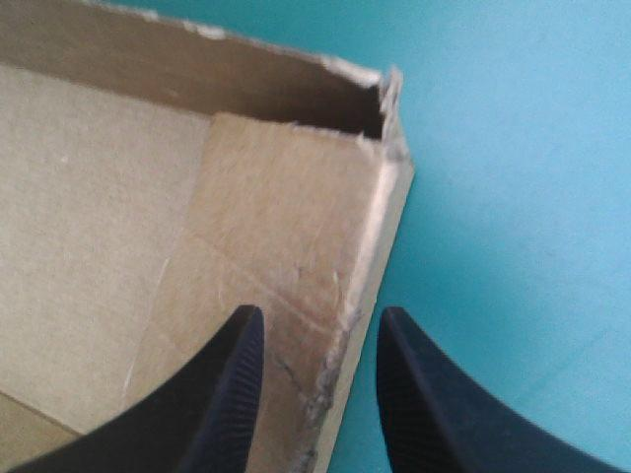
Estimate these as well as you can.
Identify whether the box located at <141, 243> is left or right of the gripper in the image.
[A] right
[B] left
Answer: B
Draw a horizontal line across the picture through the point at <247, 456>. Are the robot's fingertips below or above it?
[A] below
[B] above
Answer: B
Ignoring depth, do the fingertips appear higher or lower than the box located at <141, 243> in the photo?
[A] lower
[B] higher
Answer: A
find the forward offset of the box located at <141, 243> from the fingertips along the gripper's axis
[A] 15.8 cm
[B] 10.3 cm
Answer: B
